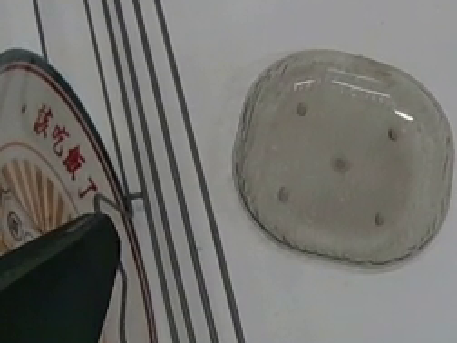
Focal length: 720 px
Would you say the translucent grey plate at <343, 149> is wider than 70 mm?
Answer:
yes
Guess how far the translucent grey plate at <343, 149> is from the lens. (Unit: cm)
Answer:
It's roughly 47.9 cm from the lens.
